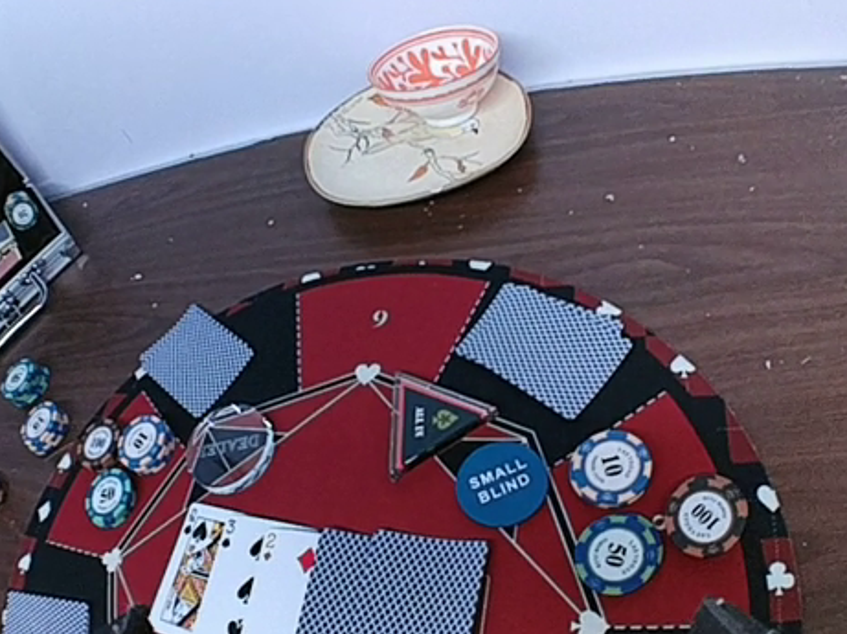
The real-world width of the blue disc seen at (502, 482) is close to 48 millimetres.
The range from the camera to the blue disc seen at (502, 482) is 314 millimetres.
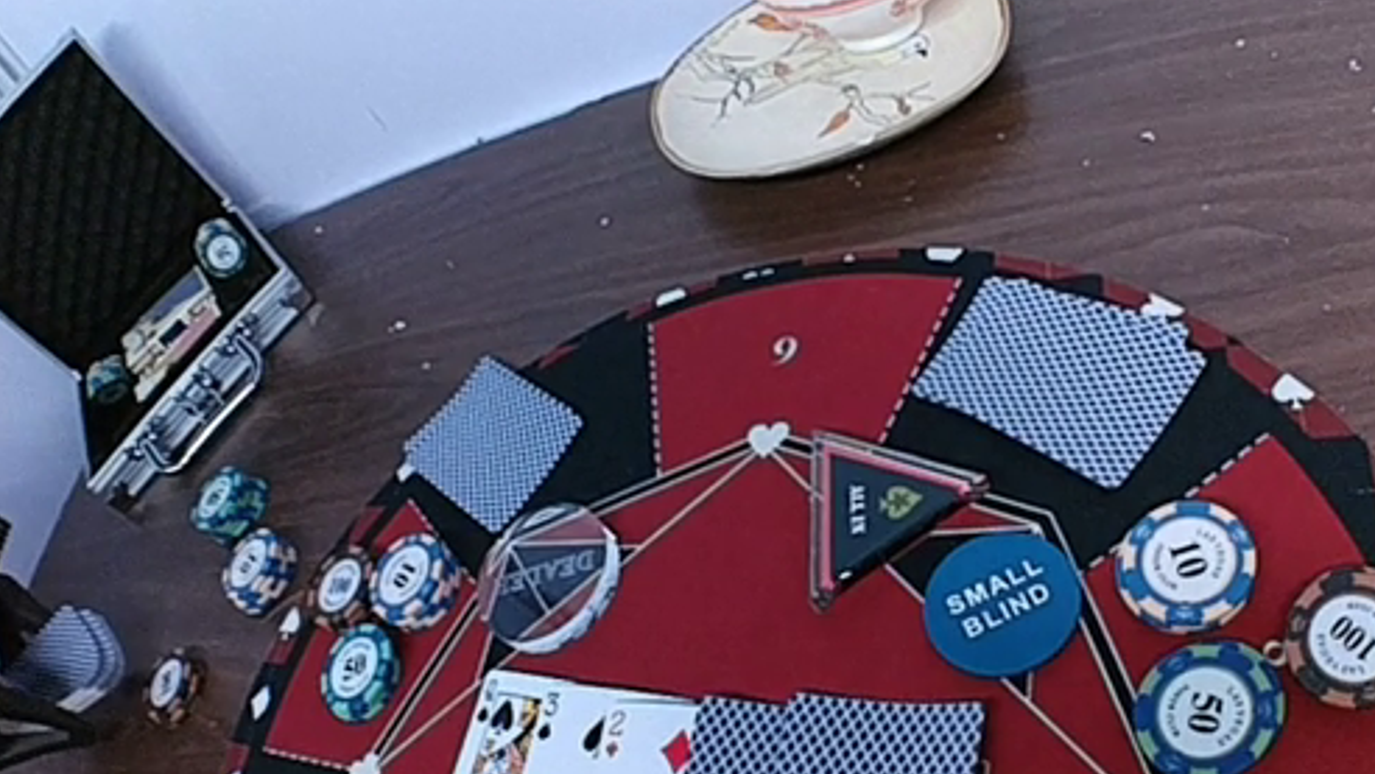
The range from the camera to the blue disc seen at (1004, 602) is 280 millimetres.
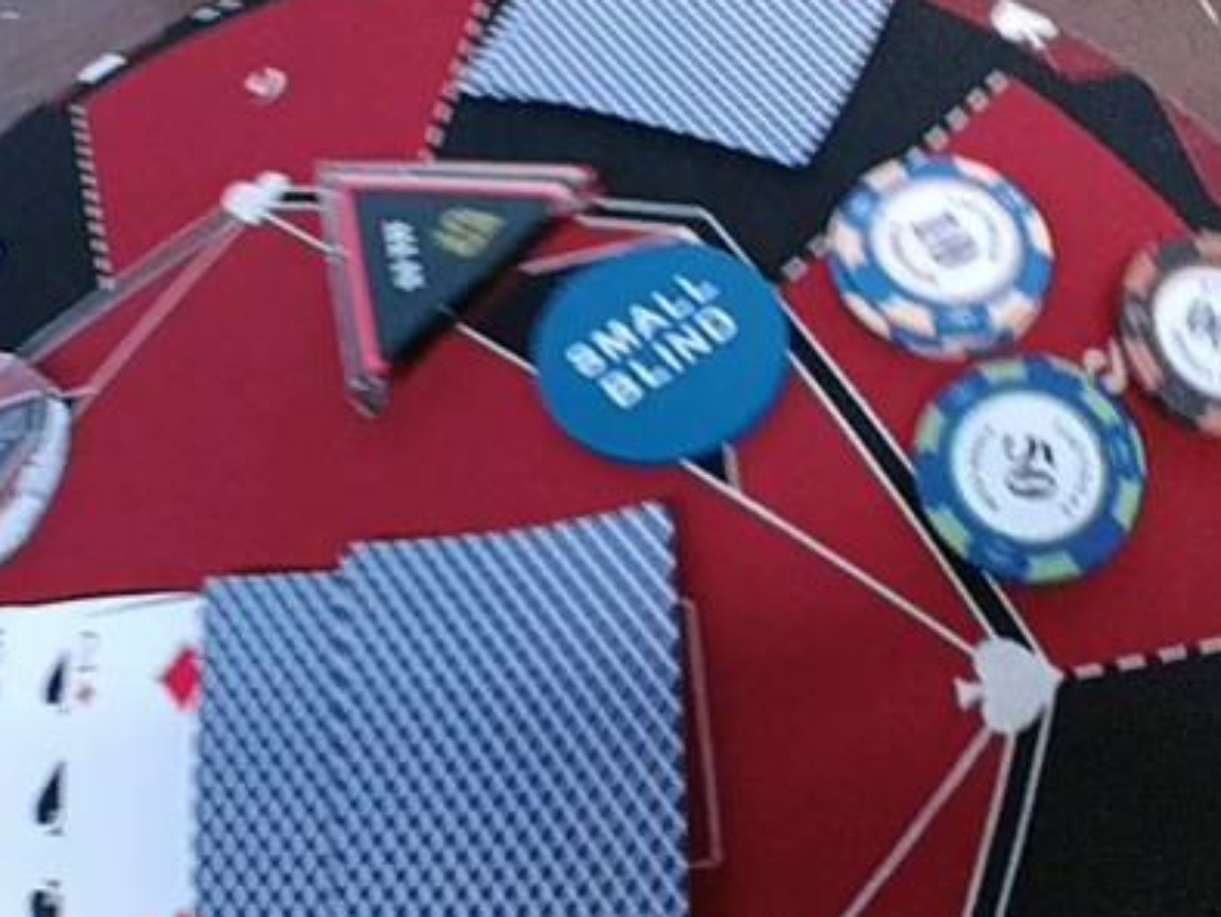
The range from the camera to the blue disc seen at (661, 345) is 192 millimetres.
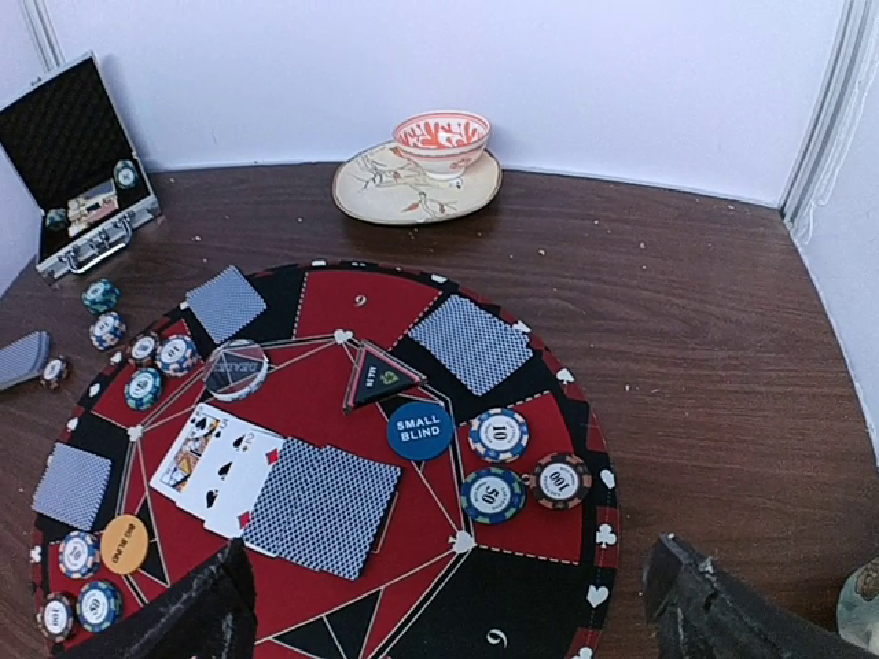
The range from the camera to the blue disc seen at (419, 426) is 333 millimetres.
